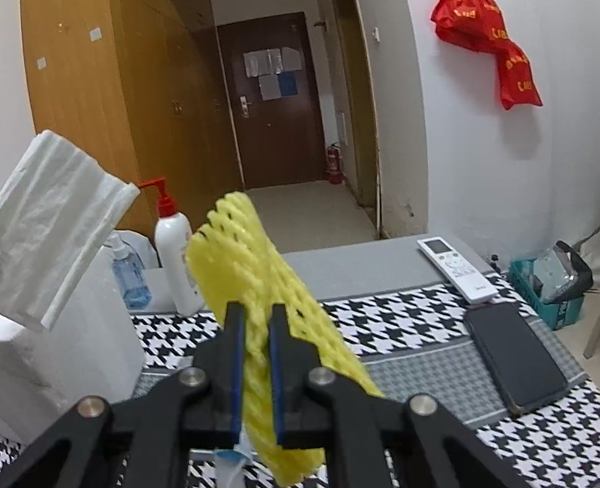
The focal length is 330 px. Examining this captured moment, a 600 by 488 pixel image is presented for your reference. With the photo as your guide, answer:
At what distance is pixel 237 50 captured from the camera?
3.330 m

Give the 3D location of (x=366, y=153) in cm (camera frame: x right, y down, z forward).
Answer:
(58.9, -76.5, 275.4)

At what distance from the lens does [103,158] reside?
52.72 inches

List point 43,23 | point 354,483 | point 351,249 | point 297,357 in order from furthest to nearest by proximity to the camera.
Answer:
point 43,23, point 351,249, point 297,357, point 354,483

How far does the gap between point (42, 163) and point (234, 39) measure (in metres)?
3.920

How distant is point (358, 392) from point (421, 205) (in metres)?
1.508

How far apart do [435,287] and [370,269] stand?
0.372 ft

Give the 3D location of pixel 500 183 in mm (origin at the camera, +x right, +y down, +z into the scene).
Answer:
(936, -261, 1313)

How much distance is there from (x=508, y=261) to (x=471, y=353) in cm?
145.7

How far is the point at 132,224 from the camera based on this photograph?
1.484 meters

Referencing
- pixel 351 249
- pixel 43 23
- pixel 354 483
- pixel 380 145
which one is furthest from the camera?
pixel 380 145

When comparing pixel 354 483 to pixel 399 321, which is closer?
pixel 354 483

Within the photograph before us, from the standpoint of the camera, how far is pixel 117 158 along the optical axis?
1343 millimetres

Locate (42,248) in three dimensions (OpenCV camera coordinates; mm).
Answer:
(-156, 5, 159)

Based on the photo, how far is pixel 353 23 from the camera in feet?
7.415

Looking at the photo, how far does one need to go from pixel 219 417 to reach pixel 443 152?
141.3 cm

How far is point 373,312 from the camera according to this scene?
1.403 ft

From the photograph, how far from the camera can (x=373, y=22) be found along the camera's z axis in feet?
4.946

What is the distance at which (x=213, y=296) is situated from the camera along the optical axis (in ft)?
0.450

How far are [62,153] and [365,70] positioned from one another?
9.013 ft

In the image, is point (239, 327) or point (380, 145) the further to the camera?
point (380, 145)

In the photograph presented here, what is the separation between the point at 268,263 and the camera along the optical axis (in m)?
0.129

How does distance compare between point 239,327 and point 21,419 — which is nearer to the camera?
point 239,327
